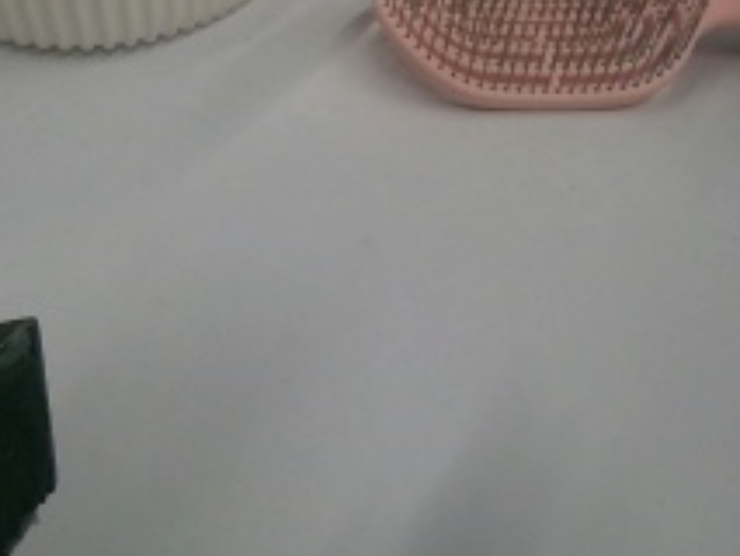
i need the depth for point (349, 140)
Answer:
around 0.245 meters
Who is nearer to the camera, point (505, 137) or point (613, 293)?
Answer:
point (613, 293)
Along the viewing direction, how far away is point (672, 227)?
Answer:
around 0.236 meters
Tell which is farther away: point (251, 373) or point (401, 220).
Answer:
point (401, 220)
